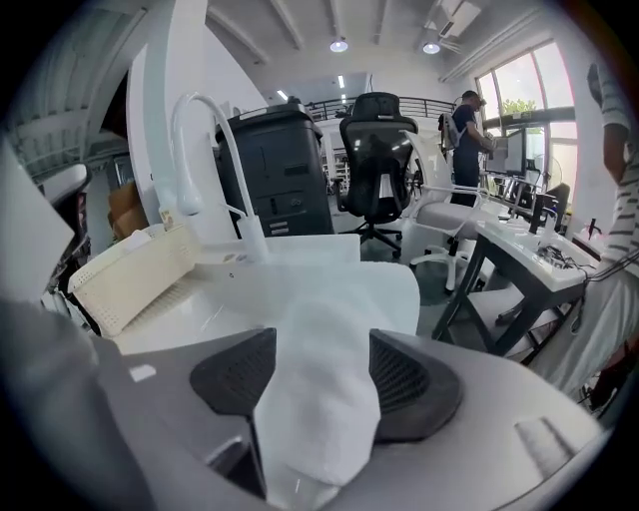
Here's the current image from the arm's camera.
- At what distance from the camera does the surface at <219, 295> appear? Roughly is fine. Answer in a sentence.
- In this image, the depth of the surface at <219, 295> is roughly 42 centimeters.
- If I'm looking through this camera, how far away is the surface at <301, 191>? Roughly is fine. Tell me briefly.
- The surface at <301, 191> sits 76 centimeters from the camera.
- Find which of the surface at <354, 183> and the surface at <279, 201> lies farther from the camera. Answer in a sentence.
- Ranking the surface at <354, 183> and the surface at <279, 201> by depth, the farther comes out as the surface at <354, 183>.
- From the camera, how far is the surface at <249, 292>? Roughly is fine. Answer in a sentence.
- The surface at <249, 292> appears at a camera distance of 40 centimeters.
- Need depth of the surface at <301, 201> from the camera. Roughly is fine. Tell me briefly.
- The surface at <301, 201> is at a depth of 78 centimeters.
